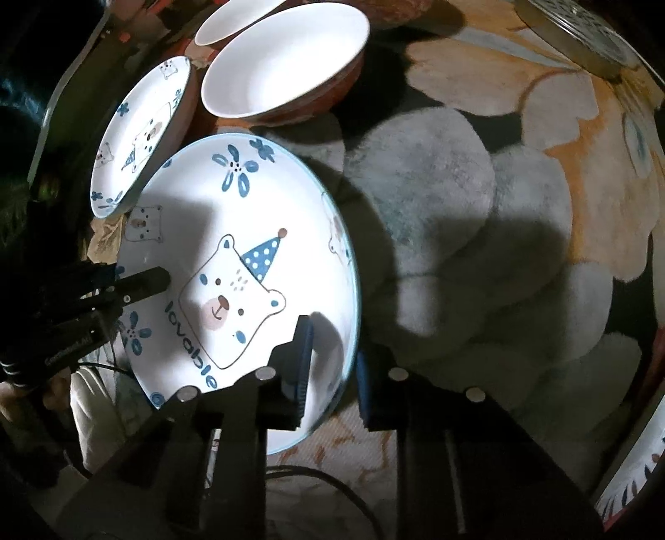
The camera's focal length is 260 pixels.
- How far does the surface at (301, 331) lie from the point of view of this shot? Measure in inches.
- I'd estimate 4.2 in.
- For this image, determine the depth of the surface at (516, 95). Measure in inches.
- 4.2 in, roughly.
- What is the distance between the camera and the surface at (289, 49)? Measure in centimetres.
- Maybe 13.2 cm.
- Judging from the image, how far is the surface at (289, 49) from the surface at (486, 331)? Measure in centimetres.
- Approximately 21.7 cm.
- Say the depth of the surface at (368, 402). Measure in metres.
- I'd estimate 0.069 m.
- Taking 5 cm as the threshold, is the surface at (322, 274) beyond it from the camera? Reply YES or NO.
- YES
